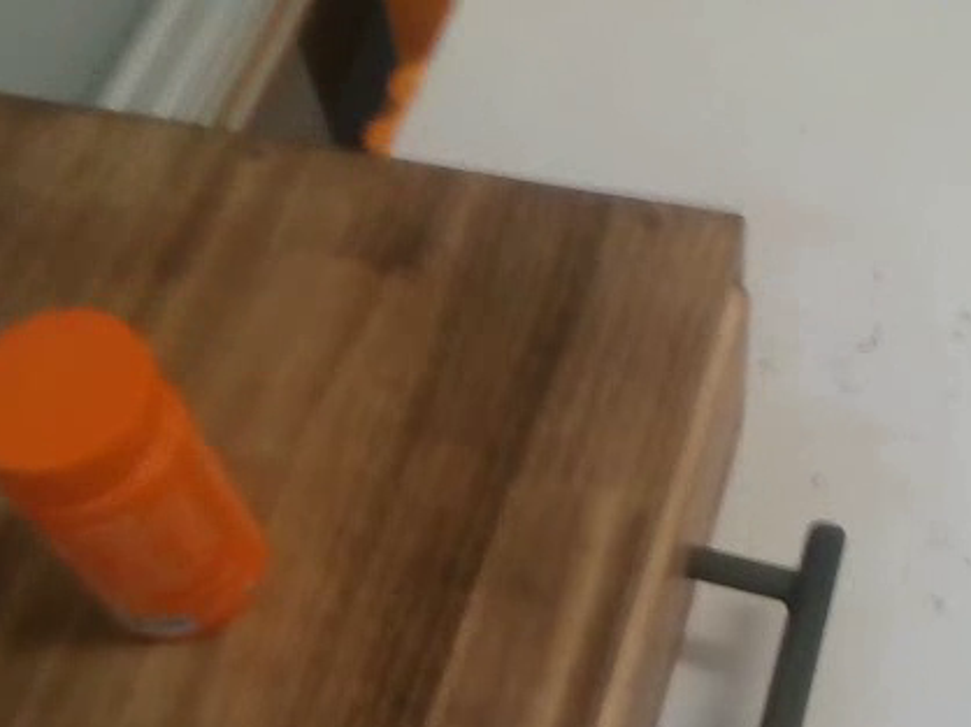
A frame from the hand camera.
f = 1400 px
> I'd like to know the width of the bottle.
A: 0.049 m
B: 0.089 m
A
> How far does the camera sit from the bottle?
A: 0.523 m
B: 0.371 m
B
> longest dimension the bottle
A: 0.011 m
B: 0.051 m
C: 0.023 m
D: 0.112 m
D
